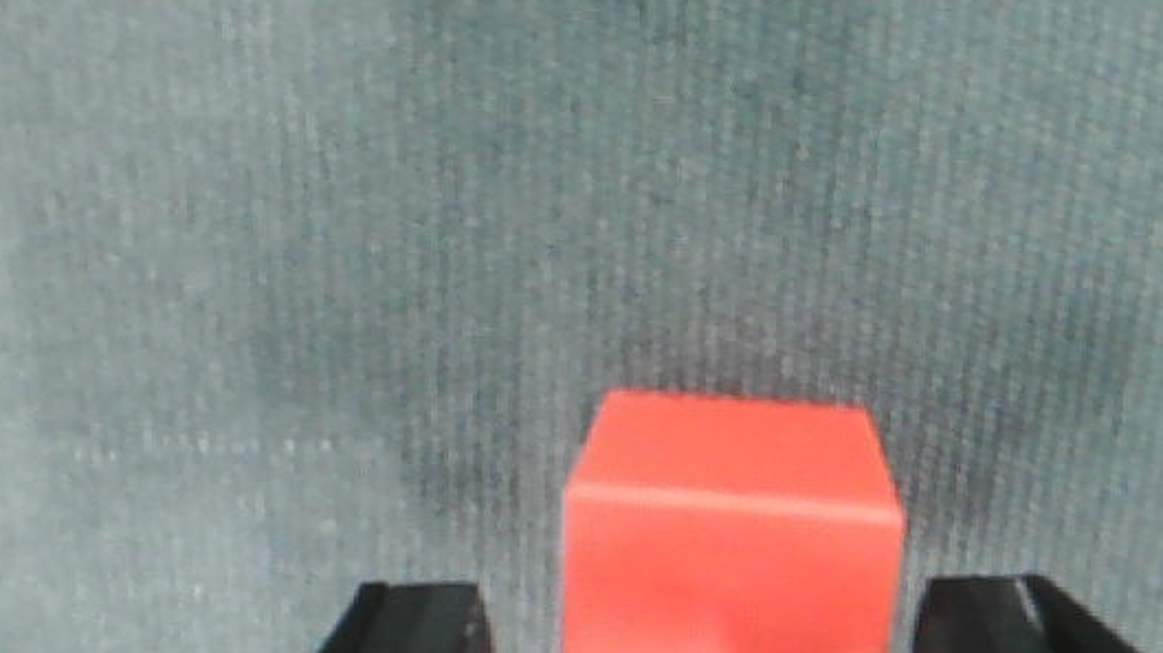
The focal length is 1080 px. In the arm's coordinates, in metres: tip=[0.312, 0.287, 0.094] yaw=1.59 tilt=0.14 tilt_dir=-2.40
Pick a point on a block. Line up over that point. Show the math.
Block: at (730, 625)
Spot straight below the gripper: (689, 622)
Gap right in the picture: about 0.005 m
Gap up in the picture: about 0.008 m
Picture right, in the arm's axes = (cos(yaw), sin(yaw)) = (cos(1.59), sin(1.59)) = (-0.019, 1.000)
Picture up, in the arm's axes = (-sin(yaw), cos(yaw)) = (-1.000, -0.019)
Move = gap right * picture right + gap up * picture up = 0.005 * (-0.019, 1.000) + 0.008 * (-1.000, -0.019) = (-0.008, 0.005) m
Target = tip + move = (0.312, 0.287) + (-0.008, 0.005) = (0.304, 0.292) m
Length of the move = sqrt((-0.008)^2 + 0.005^2) = 0.009 m
Already lined up (within 0.02 m)? 0.009 < 0.02, so yes
